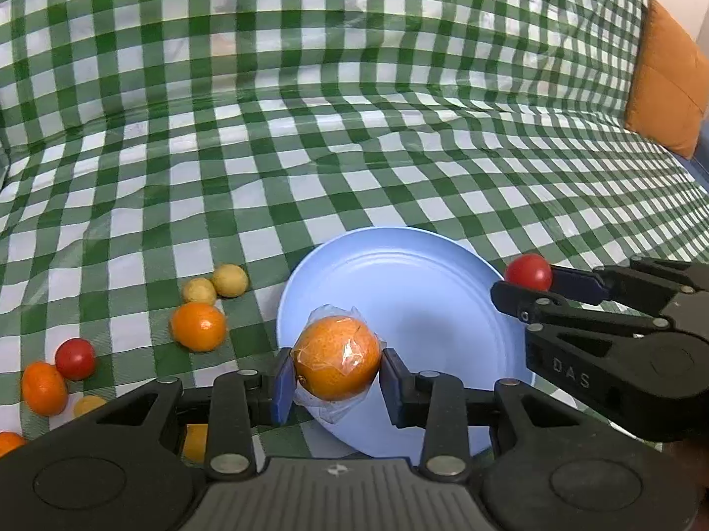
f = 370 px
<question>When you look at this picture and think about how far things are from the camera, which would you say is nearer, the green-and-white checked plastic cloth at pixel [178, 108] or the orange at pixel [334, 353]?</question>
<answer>the orange</answer>
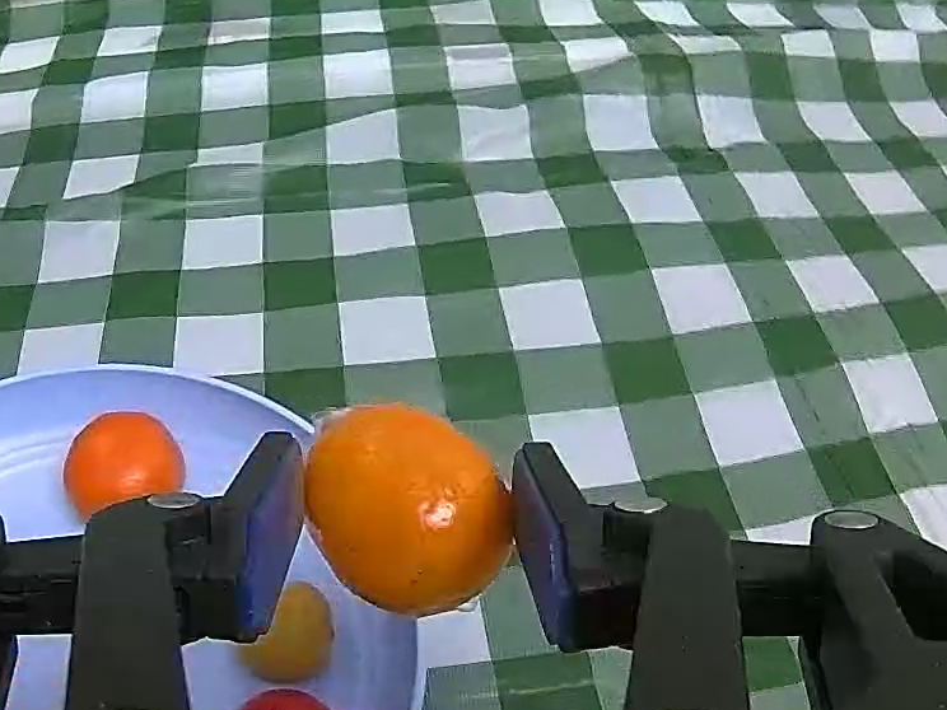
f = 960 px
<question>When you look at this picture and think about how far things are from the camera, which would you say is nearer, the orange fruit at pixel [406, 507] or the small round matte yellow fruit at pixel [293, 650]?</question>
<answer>the orange fruit</answer>
